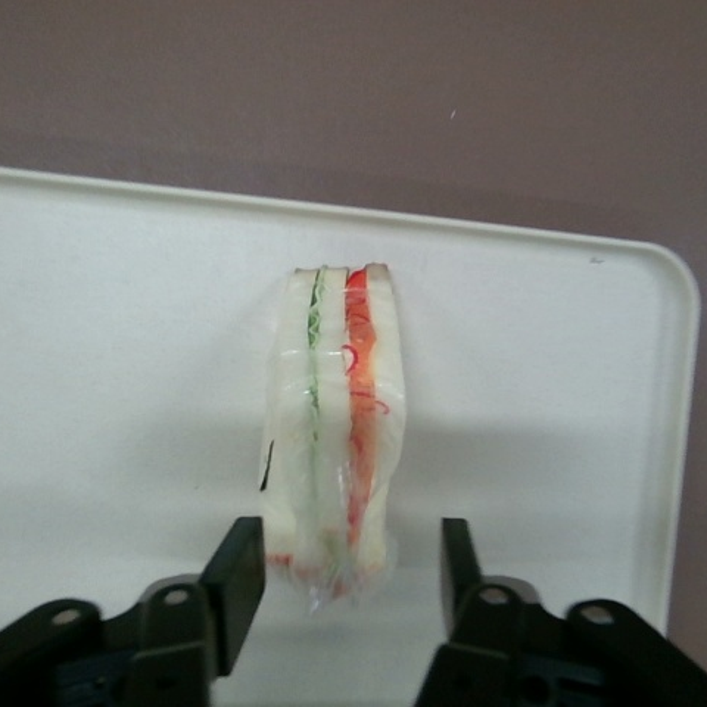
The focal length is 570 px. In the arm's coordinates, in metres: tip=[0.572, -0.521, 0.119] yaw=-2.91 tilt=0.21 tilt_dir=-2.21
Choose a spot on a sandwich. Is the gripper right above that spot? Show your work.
Sandwich: at (335, 427)
Where the gripper would land: (343, 501)
Offset right in the image: about -0.003 m
Offset up in the image: about 0.027 m
Image right, in the arm's axes = (cos(yaw), sin(yaw)) = (cos(-2.91), sin(-2.91)) = (-0.973, -0.230)
Image up, in the arm's axes = (-sin(yaw), cos(yaw)) = (0.230, -0.973)
Move = offset right * image right + offset up * image up = -0.003 * (-0.973, -0.230) + 0.027 * (0.230, -0.973) = (0.009, -0.026) m
Goal = tip + move = (0.572, -0.521) + (0.009, -0.026) = (0.581, -0.547) m
Distance to move = sqrt(0.009^2 + (-0.026)^2) = 0.028 m
Lined up (within 0.02 m)? 0.028 >= 0.02, so no
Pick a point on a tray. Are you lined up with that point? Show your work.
Tray: at (99, 368)
Where the gripper would land: (343, 501)
Offset right in the image: about -0.106 m
Offset up in the image: about 0.048 m
Image right, in the arm's axes = (cos(yaw), sin(yaw)) = (cos(-2.91), sin(-2.91)) = (-0.973, -0.230)
Image up, in the arm's axes = (-sin(yaw), cos(yaw)) = (0.230, -0.973)
Move = offset right * image right + offset up * image up = -0.106 * (-0.973, -0.230) + 0.048 * (0.230, -0.973) = (0.114, -0.022) m
Goal = tip + move = (0.572, -0.521) + (0.114, -0.022) = (0.686, -0.543) m
Distance to move = sqrt(0.114^2 + (-0.022)^2) = 0.116 m
Lined up (within 0.02 m)? 0.116 >= 0.02, so no
